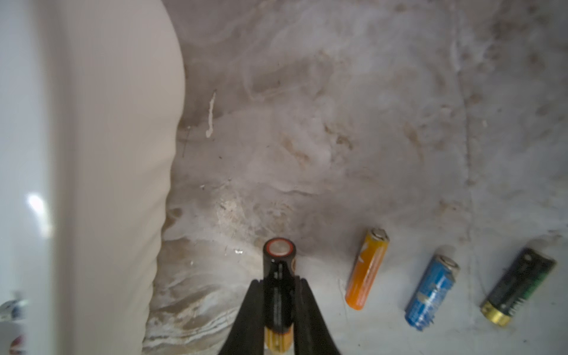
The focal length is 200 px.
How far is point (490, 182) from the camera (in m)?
0.095
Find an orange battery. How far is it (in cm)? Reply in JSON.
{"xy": [373, 249], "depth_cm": 9.7}
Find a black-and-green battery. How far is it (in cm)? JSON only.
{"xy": [513, 298], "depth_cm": 10.6}
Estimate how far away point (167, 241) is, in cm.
10.8
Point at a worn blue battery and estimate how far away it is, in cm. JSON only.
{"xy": [438, 277], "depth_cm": 10.2}
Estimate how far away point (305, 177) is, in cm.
9.6
